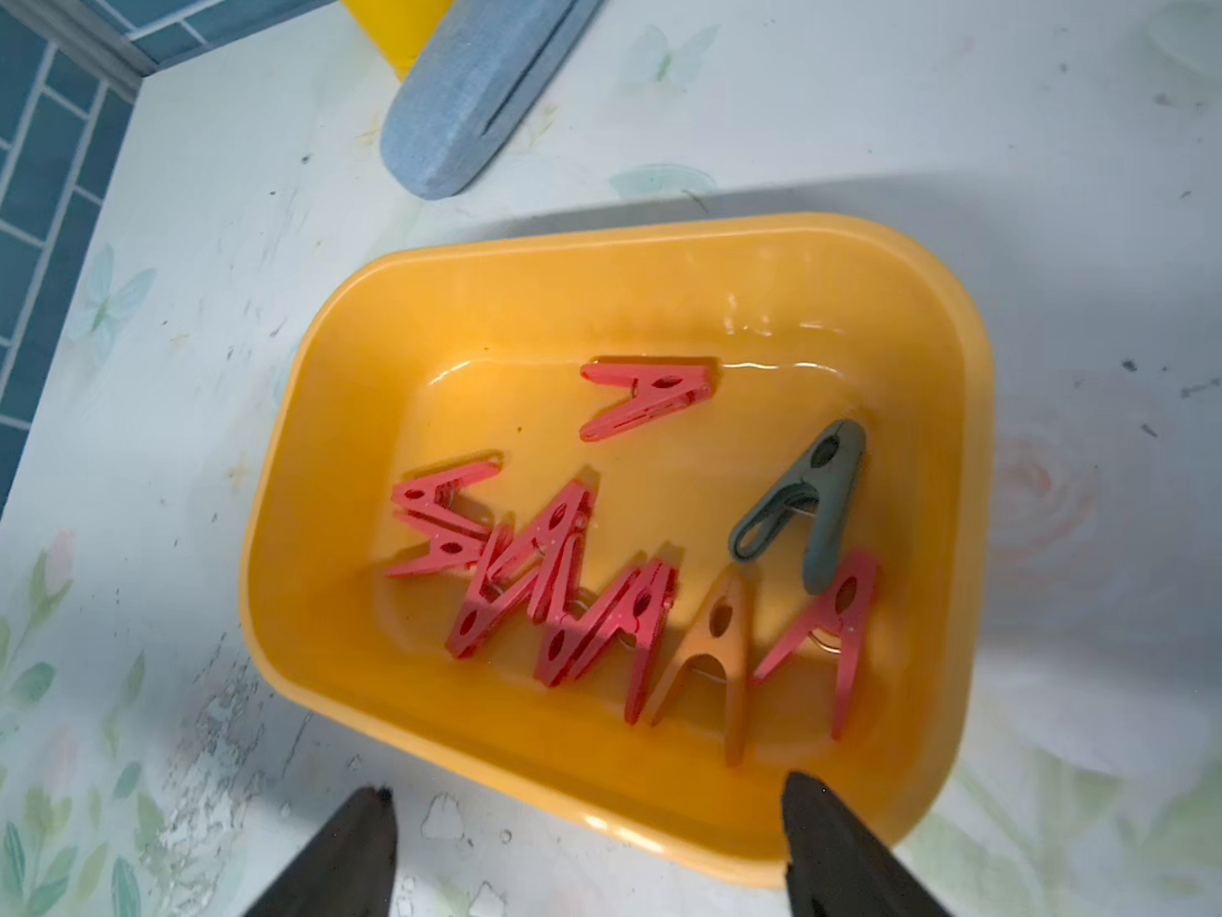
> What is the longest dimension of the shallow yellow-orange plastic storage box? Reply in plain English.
That's around 9.6 in.
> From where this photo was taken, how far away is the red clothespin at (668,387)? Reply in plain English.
Close to 9.1 in.
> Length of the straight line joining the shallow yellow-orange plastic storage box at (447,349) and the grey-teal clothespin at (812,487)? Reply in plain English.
They're about 6.9 in apart.
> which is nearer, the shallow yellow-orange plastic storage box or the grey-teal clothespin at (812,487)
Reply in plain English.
The grey-teal clothespin is in front.
